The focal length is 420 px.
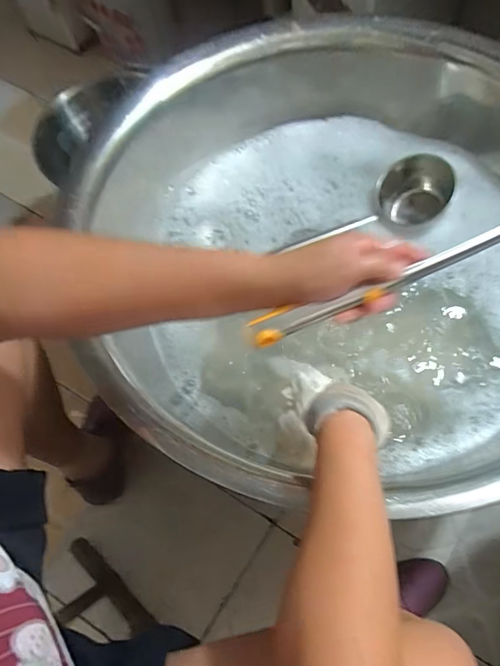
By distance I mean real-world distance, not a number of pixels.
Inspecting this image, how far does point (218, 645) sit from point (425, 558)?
46.4 cm

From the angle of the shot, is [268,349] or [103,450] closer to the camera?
[268,349]

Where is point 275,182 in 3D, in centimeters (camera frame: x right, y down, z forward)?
(5.6, -23.4, 75.3)

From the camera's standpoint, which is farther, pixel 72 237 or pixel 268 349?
pixel 268 349

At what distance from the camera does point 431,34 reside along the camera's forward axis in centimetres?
67.5

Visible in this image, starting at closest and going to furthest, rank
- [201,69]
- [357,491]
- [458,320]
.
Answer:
1. [357,491]
2. [458,320]
3. [201,69]

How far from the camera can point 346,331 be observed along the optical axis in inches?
23.84

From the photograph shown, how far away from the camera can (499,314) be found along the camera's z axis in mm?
576

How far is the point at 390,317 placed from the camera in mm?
611

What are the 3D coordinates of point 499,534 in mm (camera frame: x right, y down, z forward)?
(448, 362, 637)

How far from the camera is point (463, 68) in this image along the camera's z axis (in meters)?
0.679

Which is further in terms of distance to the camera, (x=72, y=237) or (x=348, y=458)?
(x=72, y=237)

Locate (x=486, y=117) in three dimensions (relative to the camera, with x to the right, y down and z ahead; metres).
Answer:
(0.490, -0.420, 0.875)

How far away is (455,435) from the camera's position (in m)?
0.501

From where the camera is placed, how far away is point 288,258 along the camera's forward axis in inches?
13.83

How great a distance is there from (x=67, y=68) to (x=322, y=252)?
1.341 meters

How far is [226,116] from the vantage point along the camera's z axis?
812mm

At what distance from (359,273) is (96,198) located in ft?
1.337

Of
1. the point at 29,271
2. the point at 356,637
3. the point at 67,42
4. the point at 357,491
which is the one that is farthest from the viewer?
the point at 67,42

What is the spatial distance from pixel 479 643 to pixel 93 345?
2.345 feet

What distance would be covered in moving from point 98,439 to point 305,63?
27.41 inches

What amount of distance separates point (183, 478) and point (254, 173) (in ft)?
1.775

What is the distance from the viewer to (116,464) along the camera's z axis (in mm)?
776
